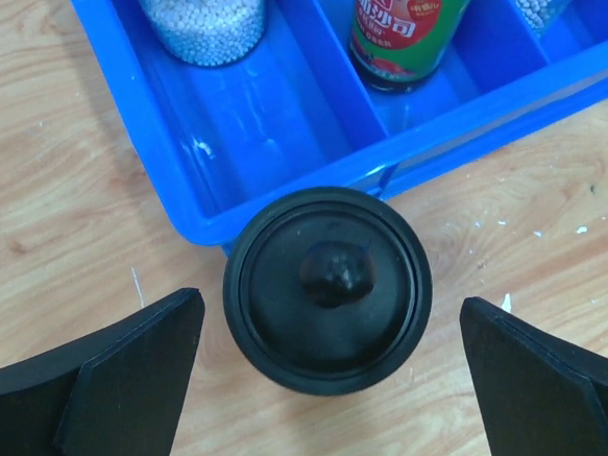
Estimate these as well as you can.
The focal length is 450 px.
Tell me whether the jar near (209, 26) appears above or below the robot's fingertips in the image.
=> above
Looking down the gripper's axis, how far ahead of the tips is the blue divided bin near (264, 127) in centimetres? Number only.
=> 12.9
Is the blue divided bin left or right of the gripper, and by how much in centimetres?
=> left: 3.9
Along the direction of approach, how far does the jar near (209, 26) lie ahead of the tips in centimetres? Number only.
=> 14.7
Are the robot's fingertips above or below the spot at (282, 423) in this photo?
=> above
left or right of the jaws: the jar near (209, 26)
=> left
